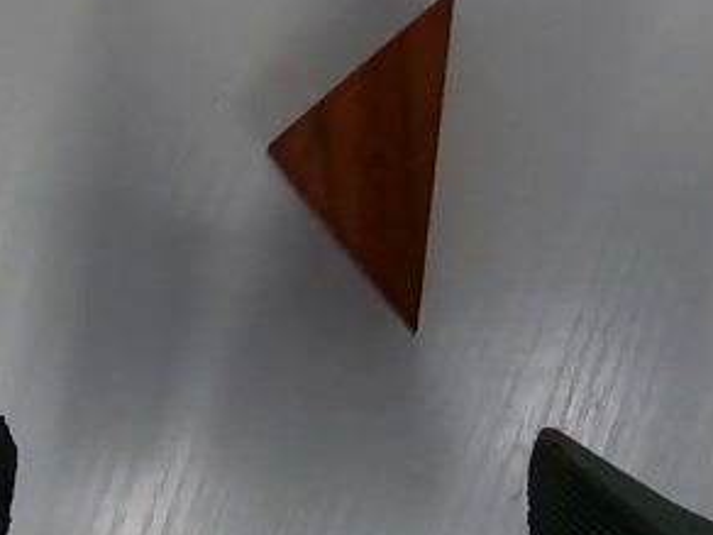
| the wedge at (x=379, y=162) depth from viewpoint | 167 millimeters |
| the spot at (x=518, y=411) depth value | 202 millimeters |
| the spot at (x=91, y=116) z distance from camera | 192 millimeters |
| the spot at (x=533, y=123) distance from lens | 196 millimeters |
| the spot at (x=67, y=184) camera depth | 193 millimeters |
